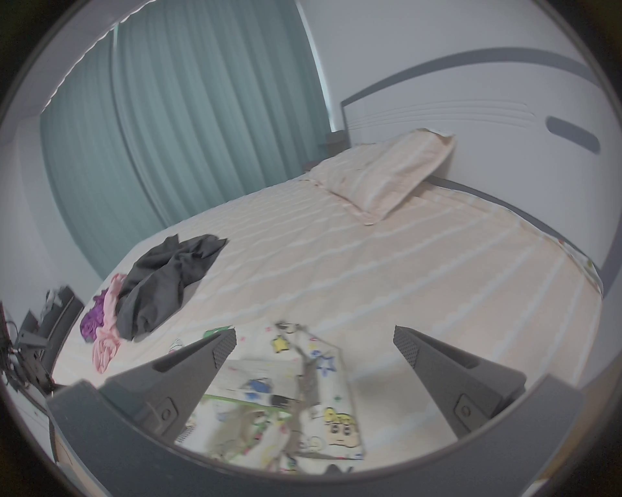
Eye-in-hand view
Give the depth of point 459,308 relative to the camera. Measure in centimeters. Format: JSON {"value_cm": 18.3}
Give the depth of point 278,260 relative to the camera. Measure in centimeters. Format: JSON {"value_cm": 37.9}
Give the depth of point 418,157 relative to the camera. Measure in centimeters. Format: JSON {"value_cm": 42.1}
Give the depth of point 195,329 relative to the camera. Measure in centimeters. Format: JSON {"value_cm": 26.0}
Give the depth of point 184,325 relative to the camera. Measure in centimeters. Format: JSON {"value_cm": 27.2}
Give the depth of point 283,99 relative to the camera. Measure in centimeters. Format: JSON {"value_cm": 109.7}
